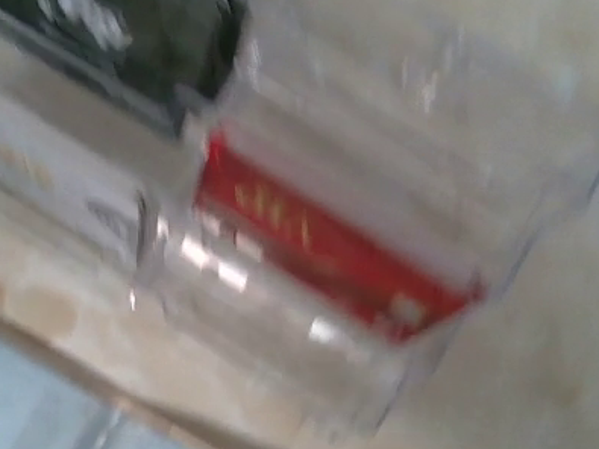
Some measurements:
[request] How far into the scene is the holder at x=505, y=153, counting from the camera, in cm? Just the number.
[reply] 27.8
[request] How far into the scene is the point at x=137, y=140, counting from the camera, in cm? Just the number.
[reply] 24.9
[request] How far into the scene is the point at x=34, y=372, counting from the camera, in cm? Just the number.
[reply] 20.6
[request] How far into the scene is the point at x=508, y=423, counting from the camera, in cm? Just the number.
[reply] 24.3
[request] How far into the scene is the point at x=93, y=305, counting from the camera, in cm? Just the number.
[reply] 22.5
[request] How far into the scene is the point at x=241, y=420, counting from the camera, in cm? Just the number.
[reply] 22.4
